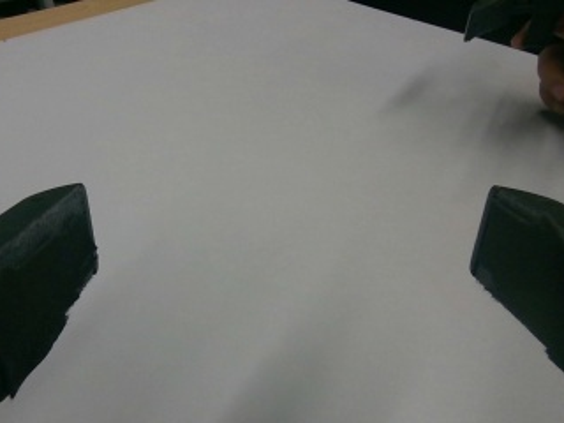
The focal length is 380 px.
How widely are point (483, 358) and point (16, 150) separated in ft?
0.96

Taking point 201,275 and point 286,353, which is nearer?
point 286,353

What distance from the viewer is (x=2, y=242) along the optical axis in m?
0.06

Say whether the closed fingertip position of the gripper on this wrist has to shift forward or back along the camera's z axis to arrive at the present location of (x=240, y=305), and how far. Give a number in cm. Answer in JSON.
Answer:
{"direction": "forward", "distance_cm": 7.2}

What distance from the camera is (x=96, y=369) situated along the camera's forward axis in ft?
0.49

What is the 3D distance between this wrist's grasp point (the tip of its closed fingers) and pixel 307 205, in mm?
134

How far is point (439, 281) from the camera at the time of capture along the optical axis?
0.723 ft

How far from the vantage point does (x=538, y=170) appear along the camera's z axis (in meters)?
0.33

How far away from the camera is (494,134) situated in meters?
0.36

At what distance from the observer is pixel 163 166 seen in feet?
0.81

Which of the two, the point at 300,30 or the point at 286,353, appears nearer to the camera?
the point at 286,353

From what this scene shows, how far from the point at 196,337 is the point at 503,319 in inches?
6.26

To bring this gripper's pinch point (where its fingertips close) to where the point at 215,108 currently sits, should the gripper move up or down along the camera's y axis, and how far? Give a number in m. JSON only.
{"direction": "up", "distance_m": 0.087}

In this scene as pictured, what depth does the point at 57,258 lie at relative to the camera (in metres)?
0.07

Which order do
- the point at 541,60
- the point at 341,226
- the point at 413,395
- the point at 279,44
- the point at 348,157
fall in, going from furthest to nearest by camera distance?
the point at 279,44, the point at 541,60, the point at 348,157, the point at 341,226, the point at 413,395

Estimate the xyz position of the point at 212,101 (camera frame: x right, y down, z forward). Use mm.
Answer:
(-59, -93, 319)

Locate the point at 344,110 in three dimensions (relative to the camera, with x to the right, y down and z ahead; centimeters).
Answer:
(5.5, -9.0, 34.5)

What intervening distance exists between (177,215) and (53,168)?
87mm

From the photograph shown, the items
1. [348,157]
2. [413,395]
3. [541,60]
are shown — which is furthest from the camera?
[541,60]

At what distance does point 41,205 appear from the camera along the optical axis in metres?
0.07

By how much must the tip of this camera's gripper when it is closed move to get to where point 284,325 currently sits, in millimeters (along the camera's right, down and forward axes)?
(-1, 52, 69)

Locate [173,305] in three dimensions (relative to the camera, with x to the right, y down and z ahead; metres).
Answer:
(-0.051, 0.044, 0.177)

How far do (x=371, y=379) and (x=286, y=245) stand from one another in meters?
0.08

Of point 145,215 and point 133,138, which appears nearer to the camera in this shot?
point 145,215

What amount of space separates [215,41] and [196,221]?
27.1cm

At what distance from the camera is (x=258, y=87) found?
35.1 centimetres
